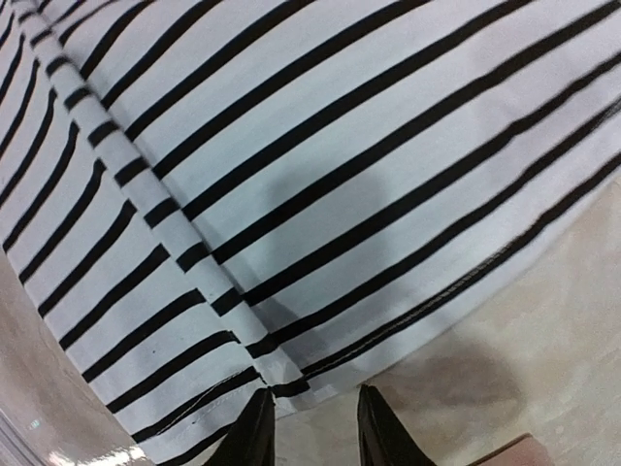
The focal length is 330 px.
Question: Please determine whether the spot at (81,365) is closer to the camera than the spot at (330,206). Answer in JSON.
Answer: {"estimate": false}

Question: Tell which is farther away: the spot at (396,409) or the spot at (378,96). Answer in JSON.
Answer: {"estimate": "spot at (396,409)"}

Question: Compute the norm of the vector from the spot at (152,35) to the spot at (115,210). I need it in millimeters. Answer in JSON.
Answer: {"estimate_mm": 68}

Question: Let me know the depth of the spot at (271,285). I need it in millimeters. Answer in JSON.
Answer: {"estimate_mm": 116}

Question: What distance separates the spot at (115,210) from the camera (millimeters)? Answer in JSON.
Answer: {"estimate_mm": 112}

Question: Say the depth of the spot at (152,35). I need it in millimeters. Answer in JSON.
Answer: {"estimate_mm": 98}

